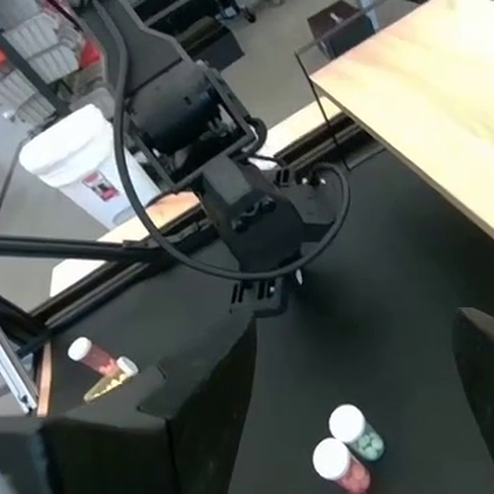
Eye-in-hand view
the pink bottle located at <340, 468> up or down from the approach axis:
down
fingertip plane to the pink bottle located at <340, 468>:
0.14 metres
